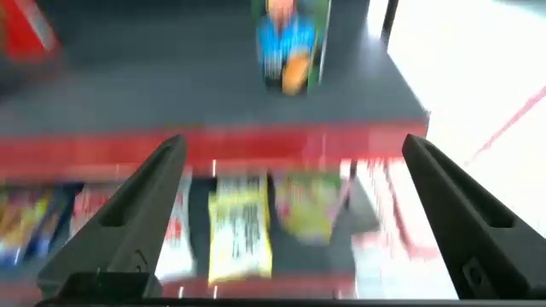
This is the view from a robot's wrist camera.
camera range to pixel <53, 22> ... 462 mm
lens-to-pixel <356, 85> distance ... 359 mm
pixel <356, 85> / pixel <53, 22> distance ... 500 mm
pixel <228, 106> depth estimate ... 335 mm
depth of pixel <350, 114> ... 330 mm
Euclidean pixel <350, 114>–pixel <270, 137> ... 98 mm
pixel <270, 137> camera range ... 319 mm
